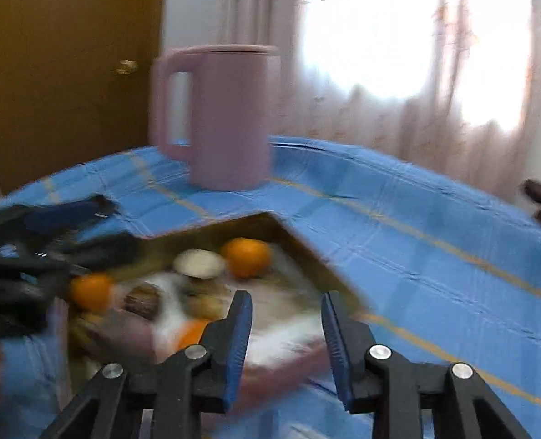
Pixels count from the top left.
[request] Along the viewing direction, how far away is the spot at pixel [304, 124]? Tell me briefly.
[reply] About 1.045 m.
[request] Of the spot at pixel [236, 183] and the spot at pixel [253, 356], which sits deeper in the scene? Answer in a sentence.
[reply] My answer is the spot at pixel [236, 183].
[request] Between the spot at pixel [295, 347] and the spot at pixel [104, 109], how much farther out is the latter? Answer in a sentence.
[reply] The spot at pixel [104, 109] is farther by 0.669 m.
